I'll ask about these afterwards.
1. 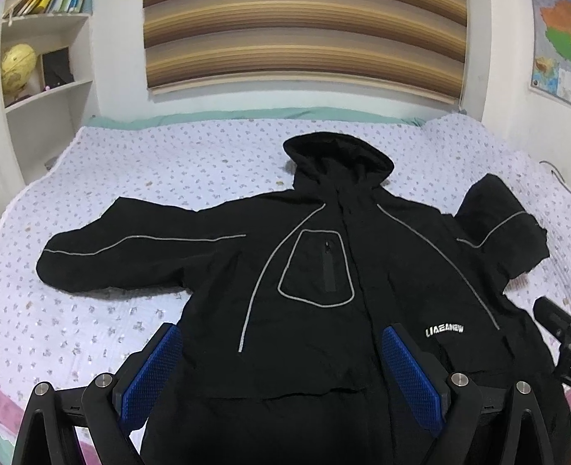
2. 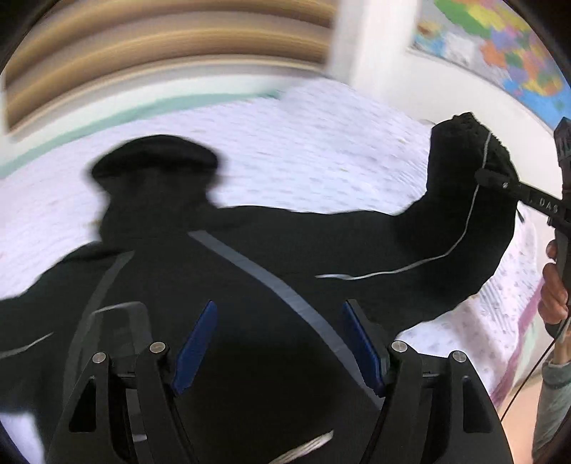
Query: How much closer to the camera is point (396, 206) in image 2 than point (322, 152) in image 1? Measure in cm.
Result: 18.7 cm
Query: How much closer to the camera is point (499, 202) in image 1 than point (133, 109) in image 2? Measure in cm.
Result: 18.2 cm
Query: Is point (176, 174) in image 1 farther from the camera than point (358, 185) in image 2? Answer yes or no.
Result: Yes
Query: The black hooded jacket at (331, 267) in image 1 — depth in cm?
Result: ~36.6 cm
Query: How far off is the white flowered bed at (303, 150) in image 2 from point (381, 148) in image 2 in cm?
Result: ~20.9 cm
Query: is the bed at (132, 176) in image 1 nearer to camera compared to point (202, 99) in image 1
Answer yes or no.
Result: Yes
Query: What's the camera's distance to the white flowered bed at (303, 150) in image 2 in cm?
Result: ~53.0 cm
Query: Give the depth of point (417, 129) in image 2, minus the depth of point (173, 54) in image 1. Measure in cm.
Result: -27.3 cm
